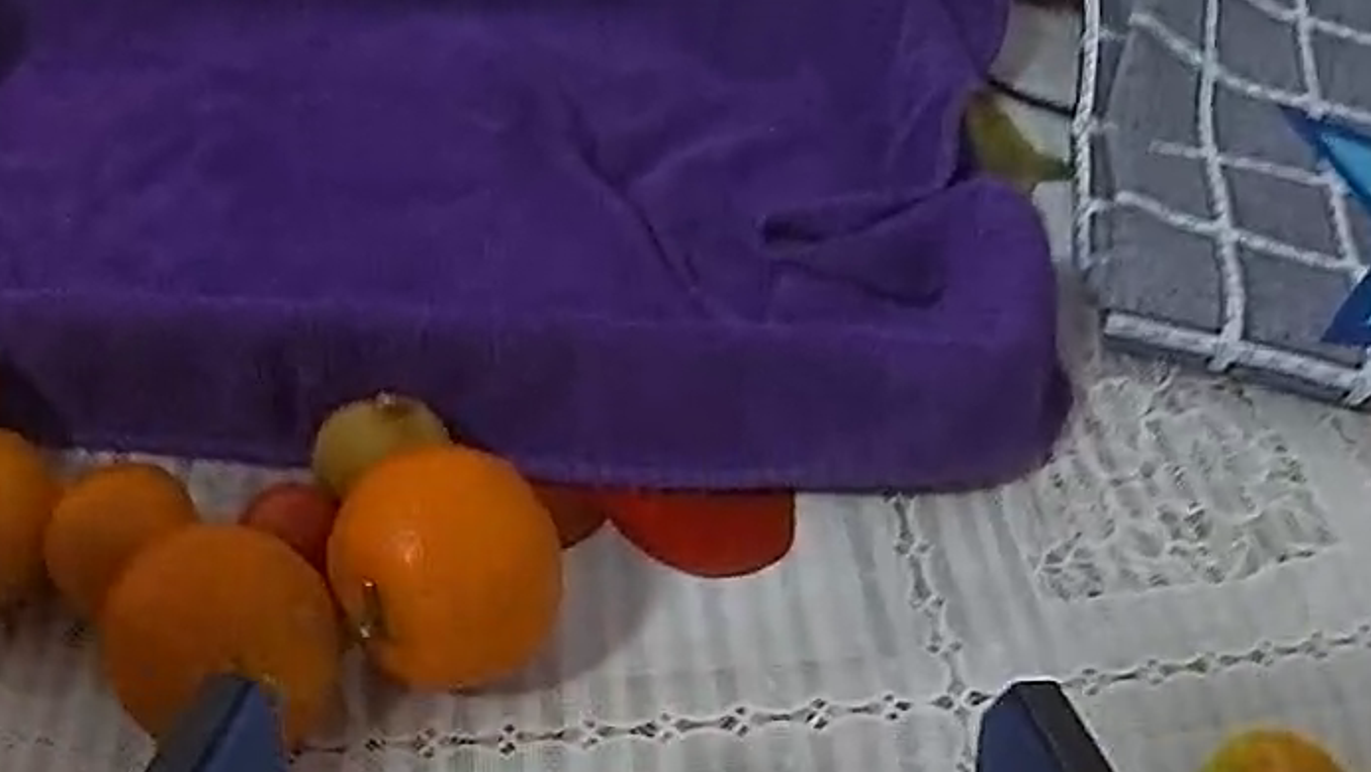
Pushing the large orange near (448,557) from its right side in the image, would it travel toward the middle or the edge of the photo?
the edge
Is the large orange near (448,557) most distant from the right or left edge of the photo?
right
